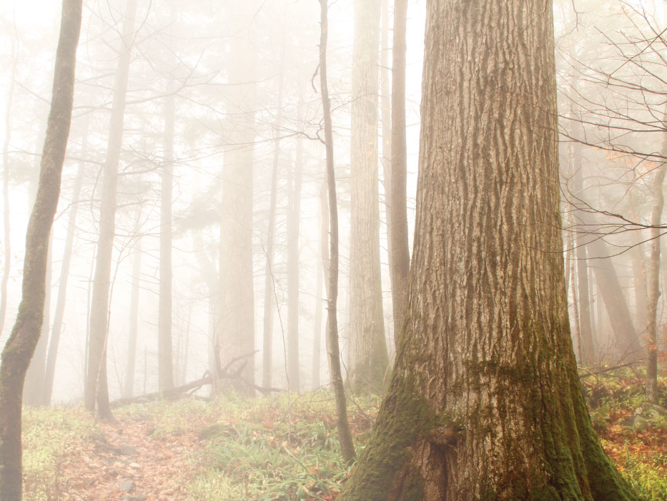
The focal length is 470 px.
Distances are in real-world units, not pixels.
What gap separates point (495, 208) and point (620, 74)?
1276 centimetres

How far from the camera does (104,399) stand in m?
8.67

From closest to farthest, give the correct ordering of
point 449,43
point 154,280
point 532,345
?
point 532,345, point 449,43, point 154,280

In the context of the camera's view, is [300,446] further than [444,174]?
Yes

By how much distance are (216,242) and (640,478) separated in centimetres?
1912

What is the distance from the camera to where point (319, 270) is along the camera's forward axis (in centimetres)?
2545

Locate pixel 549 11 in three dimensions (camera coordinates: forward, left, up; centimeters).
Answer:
(365, -166, 184)

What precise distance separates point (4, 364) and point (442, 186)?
3949mm

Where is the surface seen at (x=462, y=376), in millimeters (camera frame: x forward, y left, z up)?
(3086, -843, -817)

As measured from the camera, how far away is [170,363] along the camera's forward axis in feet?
41.9

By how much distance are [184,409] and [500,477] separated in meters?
8.15

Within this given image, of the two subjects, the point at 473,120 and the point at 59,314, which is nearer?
the point at 473,120

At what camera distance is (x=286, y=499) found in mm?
4380

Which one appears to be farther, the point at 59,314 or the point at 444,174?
the point at 59,314

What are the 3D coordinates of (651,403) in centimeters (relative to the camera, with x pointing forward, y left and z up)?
(568, -382, -183)

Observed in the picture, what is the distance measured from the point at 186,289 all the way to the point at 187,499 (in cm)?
3339

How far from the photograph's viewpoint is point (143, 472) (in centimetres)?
593

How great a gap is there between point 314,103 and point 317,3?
12.3 ft

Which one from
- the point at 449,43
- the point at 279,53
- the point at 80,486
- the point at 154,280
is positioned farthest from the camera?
the point at 154,280

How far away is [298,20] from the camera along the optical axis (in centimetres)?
1760

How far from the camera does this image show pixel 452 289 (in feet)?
10.6

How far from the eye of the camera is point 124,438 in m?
7.50

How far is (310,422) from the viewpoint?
628 cm
